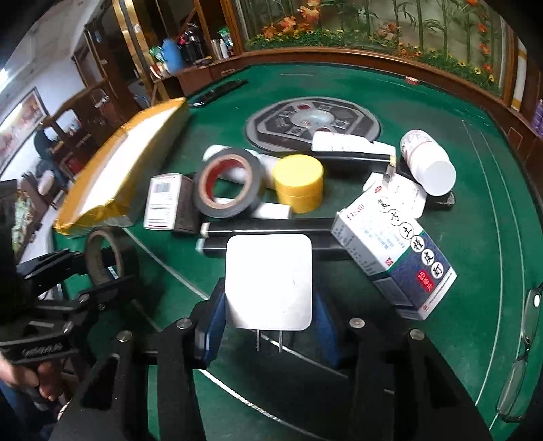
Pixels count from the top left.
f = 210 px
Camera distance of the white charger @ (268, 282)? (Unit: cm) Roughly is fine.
11
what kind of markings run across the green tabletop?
thin pale lines
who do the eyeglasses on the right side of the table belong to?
i can't tell from the photo who owns them.
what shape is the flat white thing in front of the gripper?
square with rounded corners
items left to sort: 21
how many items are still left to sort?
21 items
